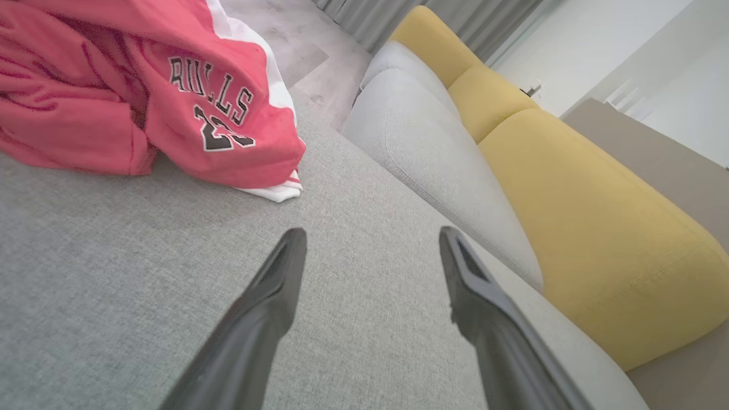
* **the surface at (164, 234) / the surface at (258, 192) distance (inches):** 2.8
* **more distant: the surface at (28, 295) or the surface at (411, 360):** surface at (411, 360)
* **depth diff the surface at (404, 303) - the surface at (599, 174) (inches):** -27.0
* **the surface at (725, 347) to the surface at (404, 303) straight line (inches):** 38.0
